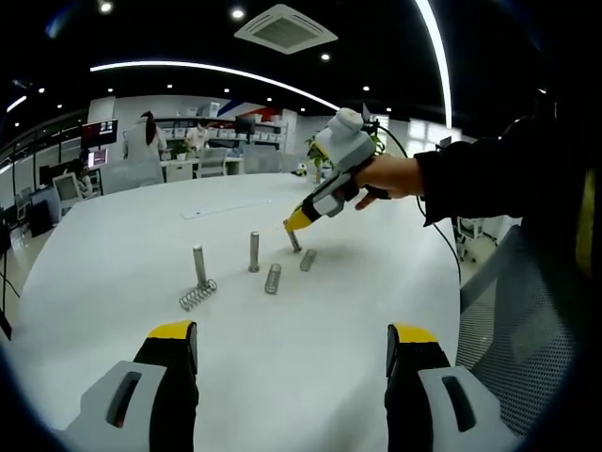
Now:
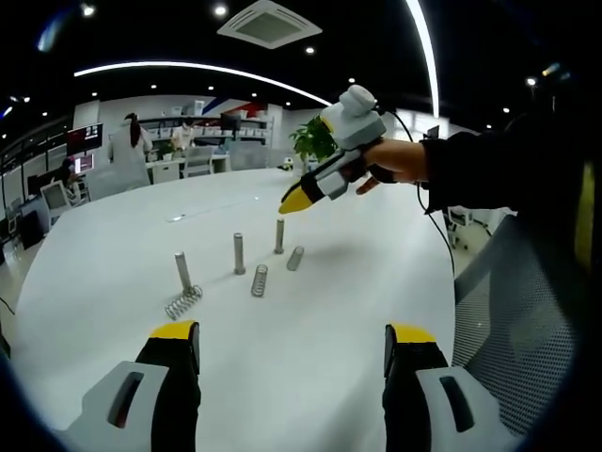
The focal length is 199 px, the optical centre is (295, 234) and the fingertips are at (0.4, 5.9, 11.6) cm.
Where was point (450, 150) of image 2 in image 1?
[445, 163]
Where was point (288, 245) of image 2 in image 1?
[302, 246]
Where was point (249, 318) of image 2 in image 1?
[260, 315]
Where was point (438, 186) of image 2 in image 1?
[435, 200]
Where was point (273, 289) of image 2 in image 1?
[285, 288]
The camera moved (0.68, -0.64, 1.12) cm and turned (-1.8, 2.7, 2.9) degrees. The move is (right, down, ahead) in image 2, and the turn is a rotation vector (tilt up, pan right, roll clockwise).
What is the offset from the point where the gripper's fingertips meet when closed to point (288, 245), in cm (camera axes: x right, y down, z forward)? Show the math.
Match in image 1: (302, 246)
Lens distortion: small
Without the rotation = (302, 246) rotated by (1.8, -2.7, -2.9) degrees = (293, 240)
Shift in x = 293 - 288 = 5 px, too small to triangulate
Depth by eye ≈ 35.4 cm
Right of the camera ≈ -1.4 cm
Down from the camera ≈ 2.0 cm
From the fingertips = (right, down, depth) - fingertips = (-1.4, 2.0, 35.4) - (0.4, 5.9, 11.6) = (-1.8, -3.9, 23.8) cm
Between the fingers? no
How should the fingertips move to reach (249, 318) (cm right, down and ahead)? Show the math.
Match in image 1: (260, 315)
Lens distortion: small
Without the rotation = (260, 315) rotated by (1.8, -2.7, -2.9) degrees = (255, 310)
Shift in y = 310 - 318 = -8 px, too small to triangulate
Depth by eye ≈ 19.6 cm
Right of the camera ≈ -4.9 cm
Down from the camera ≈ 9.0 cm
From the fingertips = (right, down, depth) - fingertips = (-4.9, 9.0, 19.6) - (0.4, 5.9, 11.6) = (-5.3, 3.1, 8.0) cm
Between the fingers? no
